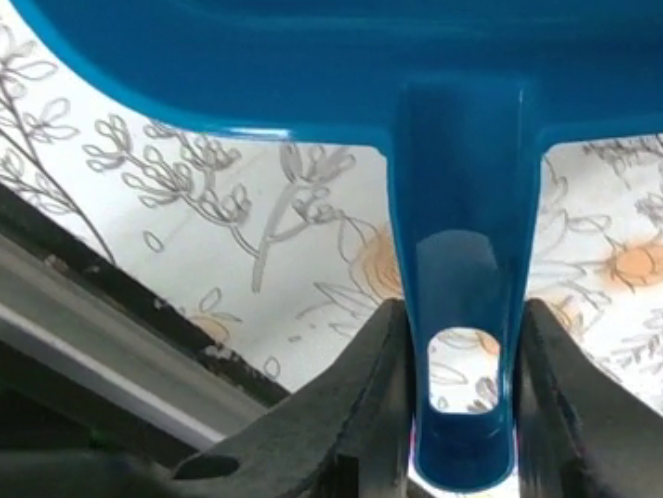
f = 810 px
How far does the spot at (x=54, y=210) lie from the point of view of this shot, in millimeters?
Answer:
192
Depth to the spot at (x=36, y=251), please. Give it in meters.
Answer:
0.211
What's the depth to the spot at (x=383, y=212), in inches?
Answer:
7.6
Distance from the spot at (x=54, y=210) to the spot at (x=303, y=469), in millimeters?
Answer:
134
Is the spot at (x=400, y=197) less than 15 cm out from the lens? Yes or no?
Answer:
yes
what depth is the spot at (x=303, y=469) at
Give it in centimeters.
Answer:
7.5
